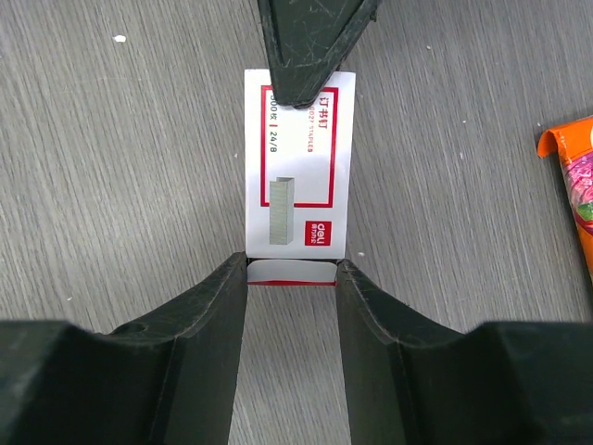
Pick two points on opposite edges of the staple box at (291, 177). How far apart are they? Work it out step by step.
Real size: about 3.9 cm
Edge pixels: (244, 176), (348, 180)
Apparent size = sqrt((348 - 244)^2 + (180 - 176)^2) = 104 px
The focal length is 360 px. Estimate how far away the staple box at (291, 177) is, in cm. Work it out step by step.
Depth = focal length * real size / apparent size = 360 * 3.9 / 104 = 13.5 cm
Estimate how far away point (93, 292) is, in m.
0.182
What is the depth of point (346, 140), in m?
0.136
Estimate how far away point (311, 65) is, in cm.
11.3
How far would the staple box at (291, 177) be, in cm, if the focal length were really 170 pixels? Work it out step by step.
Depth = focal length * real size / apparent size = 170 * 3.9 / 104 = 6.4 cm
